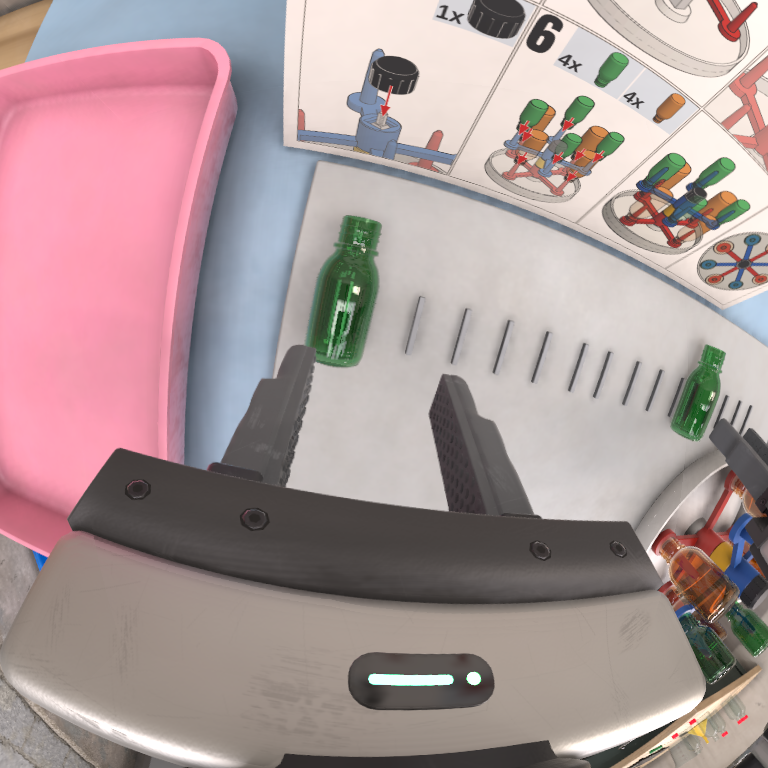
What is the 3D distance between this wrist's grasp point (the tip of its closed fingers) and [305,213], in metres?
0.139

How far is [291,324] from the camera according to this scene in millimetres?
248

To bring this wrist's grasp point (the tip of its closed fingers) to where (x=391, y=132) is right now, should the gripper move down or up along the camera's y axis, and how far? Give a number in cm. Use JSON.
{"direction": "up", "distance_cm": 14.8}

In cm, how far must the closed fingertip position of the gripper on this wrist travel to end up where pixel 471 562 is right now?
10.1

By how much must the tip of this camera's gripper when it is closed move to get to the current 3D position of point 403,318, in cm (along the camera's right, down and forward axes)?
(1.6, -4.3, 10.1)

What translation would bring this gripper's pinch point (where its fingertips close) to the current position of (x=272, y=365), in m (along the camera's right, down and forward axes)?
(-0.075, -0.012, 0.113)

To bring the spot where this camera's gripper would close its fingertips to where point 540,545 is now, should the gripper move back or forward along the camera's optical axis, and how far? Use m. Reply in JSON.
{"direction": "back", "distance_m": 0.089}

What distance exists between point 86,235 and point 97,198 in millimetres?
29

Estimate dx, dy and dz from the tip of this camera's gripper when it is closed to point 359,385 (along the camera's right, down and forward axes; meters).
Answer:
(-0.013, 0.002, 0.113)

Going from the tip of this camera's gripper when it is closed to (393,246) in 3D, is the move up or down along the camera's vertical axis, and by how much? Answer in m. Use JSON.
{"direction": "up", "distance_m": 0.088}

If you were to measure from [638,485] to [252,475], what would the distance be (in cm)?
38.8

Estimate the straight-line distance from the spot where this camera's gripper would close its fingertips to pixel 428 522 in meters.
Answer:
0.092

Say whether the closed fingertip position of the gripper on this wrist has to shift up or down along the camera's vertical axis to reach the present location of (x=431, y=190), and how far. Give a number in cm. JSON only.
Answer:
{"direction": "up", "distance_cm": 12.5}

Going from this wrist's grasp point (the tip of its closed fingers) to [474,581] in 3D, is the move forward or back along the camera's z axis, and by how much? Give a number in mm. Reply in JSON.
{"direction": "back", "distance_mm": 98}

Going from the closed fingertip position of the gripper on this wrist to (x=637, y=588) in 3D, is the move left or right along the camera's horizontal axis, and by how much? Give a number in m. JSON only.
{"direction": "right", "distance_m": 0.053}

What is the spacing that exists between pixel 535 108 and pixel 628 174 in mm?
76

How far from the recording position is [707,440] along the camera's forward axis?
322 millimetres

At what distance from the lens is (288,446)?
0.317ft

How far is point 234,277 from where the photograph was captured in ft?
0.801

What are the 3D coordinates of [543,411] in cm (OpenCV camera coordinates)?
(12.5, 2.2, 28.6)
